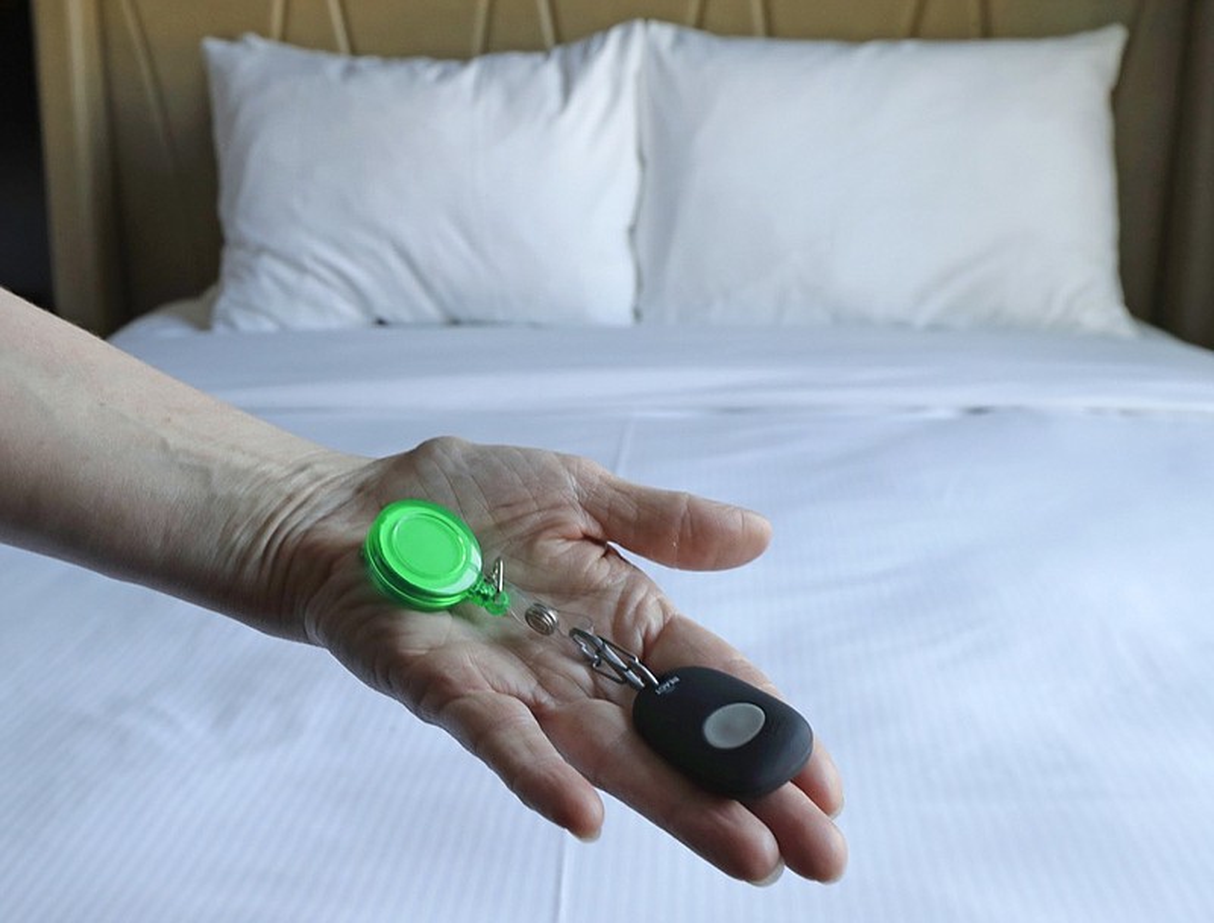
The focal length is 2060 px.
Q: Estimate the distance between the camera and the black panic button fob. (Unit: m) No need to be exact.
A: approximately 0.56 m
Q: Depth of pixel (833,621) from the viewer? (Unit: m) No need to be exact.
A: approximately 0.73 m
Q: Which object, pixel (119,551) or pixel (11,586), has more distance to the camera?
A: pixel (11,586)
